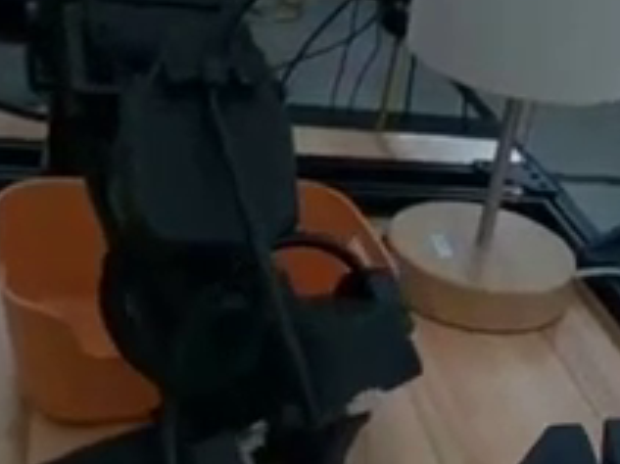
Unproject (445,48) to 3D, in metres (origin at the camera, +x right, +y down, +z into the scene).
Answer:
(0.083, -0.110, 0.575)

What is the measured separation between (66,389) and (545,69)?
0.314 meters

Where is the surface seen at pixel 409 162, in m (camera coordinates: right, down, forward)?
(0.091, -0.060, 0.843)

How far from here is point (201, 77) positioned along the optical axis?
339 mm

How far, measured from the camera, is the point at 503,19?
54.6cm

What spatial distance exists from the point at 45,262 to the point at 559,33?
1.074 ft

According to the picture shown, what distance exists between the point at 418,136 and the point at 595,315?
310 millimetres

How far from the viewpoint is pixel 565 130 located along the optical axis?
359.9cm

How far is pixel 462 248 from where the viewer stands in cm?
67.2

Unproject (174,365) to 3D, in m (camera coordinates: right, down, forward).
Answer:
(-0.047, 0.049, 0.360)

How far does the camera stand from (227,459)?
14.71 inches

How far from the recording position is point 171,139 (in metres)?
0.334

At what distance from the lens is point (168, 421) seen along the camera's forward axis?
1.159 ft

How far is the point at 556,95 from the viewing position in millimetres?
555

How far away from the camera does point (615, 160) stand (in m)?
3.373
